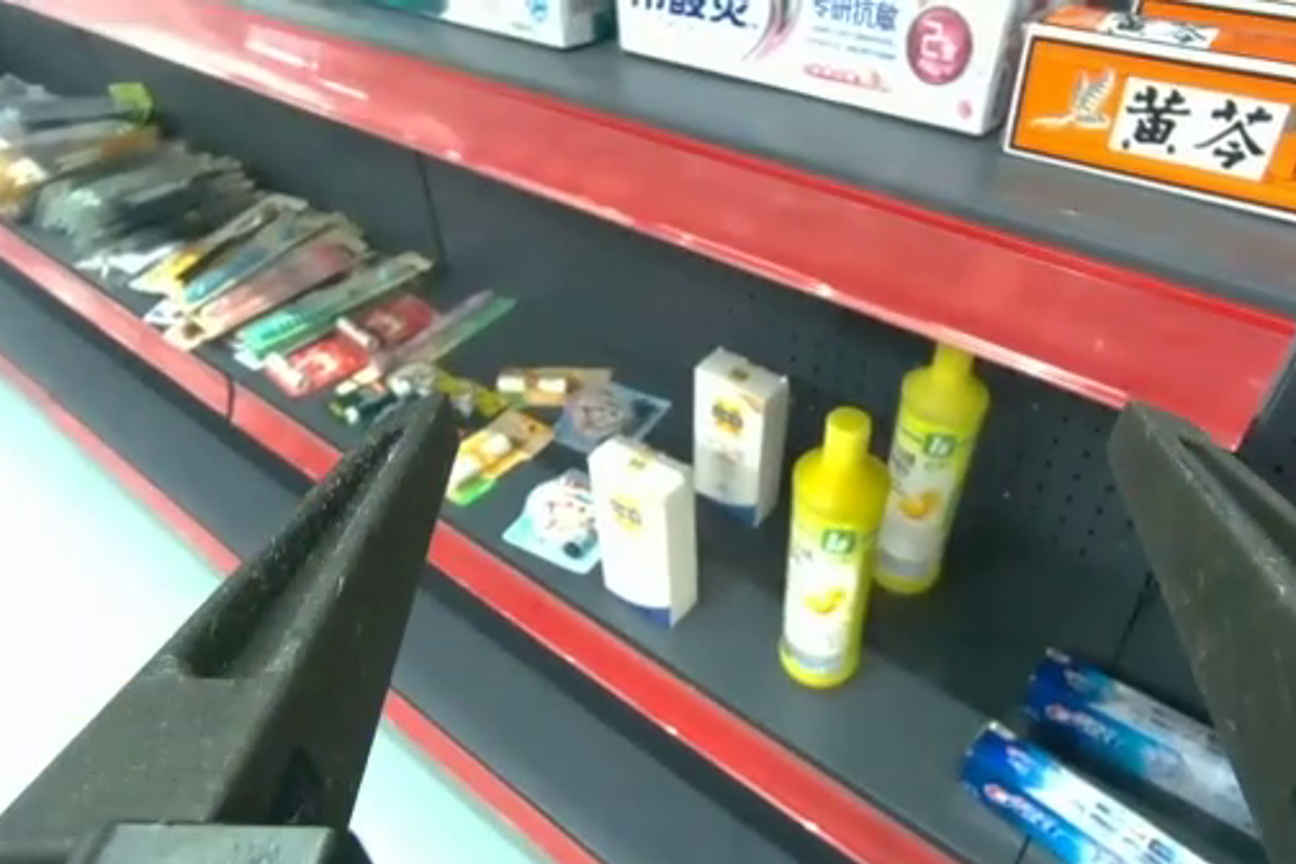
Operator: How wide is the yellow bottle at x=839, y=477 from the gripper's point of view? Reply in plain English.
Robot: A gripper closing on the yellow bottle at x=839, y=477 needs an opening of about 5.1 cm.
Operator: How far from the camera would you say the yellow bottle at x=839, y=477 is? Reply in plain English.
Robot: The camera is separated from the yellow bottle at x=839, y=477 by 50.4 cm.
